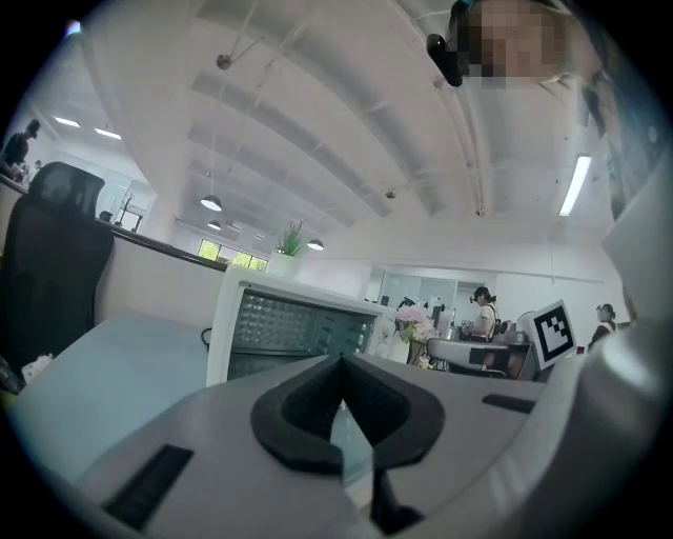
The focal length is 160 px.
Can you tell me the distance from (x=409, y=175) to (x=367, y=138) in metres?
1.044

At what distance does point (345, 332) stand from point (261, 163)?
403.8cm

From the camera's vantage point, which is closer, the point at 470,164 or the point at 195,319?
the point at 195,319

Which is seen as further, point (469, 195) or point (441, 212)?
point (441, 212)

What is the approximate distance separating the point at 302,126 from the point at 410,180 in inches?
88.26

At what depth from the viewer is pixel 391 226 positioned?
4.143 metres

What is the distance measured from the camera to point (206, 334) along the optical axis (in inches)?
17.46

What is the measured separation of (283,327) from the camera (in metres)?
0.483

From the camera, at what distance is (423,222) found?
3.553m

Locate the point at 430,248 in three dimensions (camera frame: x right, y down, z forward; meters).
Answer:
(2.096, -0.548, 3.304)

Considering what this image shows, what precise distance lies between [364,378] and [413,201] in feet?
13.294

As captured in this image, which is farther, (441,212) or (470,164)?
(441,212)

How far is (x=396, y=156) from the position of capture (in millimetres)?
2306

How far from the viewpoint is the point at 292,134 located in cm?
236.2

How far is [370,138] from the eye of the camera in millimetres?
2160

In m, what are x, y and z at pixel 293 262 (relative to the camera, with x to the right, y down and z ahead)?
(-0.095, -0.022, 0.334)

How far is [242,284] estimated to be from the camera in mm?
198
